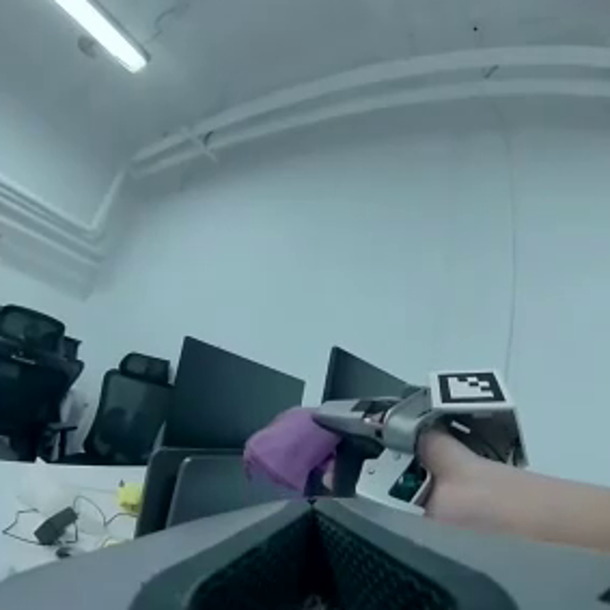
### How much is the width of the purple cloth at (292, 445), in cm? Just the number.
6.9

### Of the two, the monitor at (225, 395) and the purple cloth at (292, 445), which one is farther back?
monitor

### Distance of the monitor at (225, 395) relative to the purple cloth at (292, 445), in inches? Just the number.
18.5

